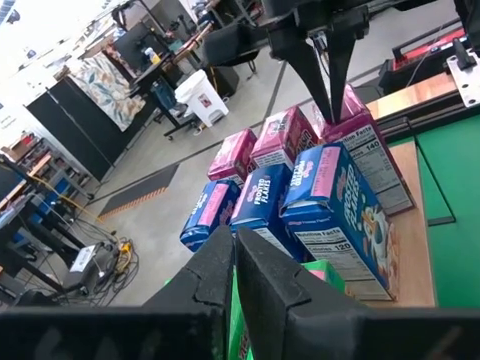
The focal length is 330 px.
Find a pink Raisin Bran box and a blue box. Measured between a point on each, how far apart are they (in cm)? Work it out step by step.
Pink Raisin Bran box: at (231, 168), depth: about 35.7 cm
Blue box: at (333, 215), depth: about 22.0 cm
Difference across the image: about 6.9 cm
Depth difference = 35.7 - 22.0 = 13.7 cm
Total distance = sqrt(difference across the image^2 + depth difference^2) = sqrt(6.9^2 + 13.7^2) = 15.3 cm
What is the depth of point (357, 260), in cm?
24.1
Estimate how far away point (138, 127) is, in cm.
594.9
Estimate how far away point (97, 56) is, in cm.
551.8
